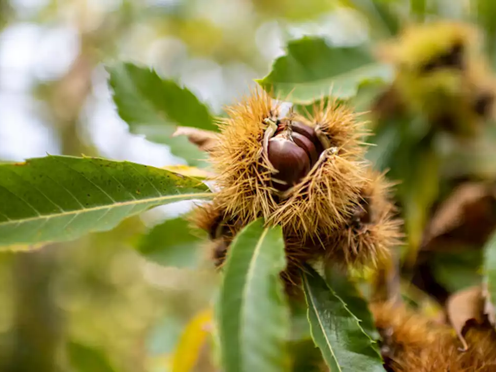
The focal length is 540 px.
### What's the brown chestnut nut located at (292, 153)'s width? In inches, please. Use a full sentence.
To fit around the brown chestnut nut located at (292, 153), the fingers should spread 1.0 inches.

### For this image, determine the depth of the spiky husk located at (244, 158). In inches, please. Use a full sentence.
The distance from the camera to the spiky husk located at (244, 158) is 7.7 inches.

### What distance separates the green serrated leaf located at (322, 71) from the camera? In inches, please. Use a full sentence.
The camera is separated from the green serrated leaf located at (322, 71) by 10.0 inches.

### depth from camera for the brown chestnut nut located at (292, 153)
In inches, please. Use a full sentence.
The z-distance from the camera to the brown chestnut nut located at (292, 153) is 7.5 inches.

